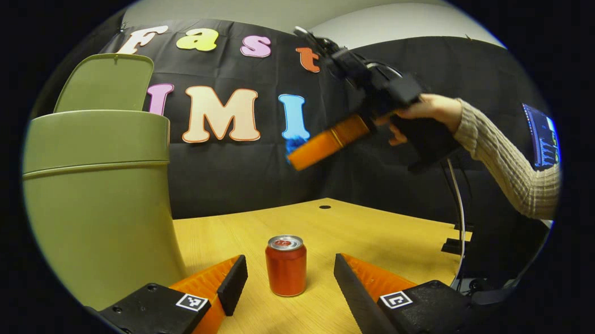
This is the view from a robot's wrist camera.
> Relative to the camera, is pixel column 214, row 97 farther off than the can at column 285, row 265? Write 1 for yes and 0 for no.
1
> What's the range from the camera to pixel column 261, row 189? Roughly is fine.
31 inches
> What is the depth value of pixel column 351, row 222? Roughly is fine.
22 inches
